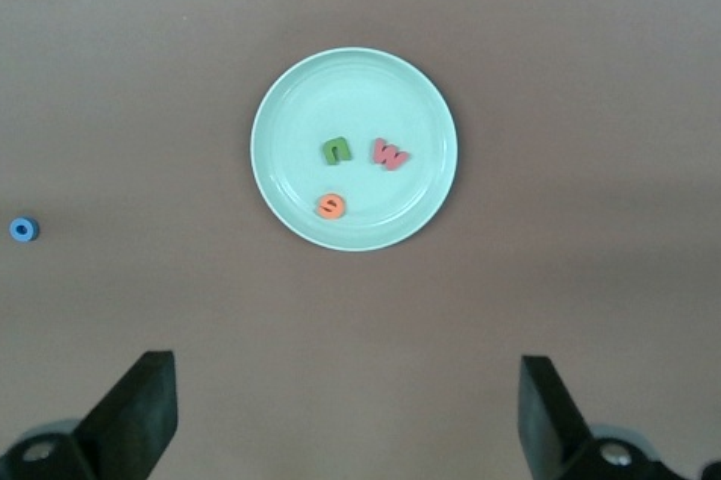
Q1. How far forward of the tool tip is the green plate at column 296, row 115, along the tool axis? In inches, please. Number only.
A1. 16.7

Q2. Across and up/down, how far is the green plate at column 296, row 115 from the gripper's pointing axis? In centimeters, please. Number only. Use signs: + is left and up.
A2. (7.9, 5.0)

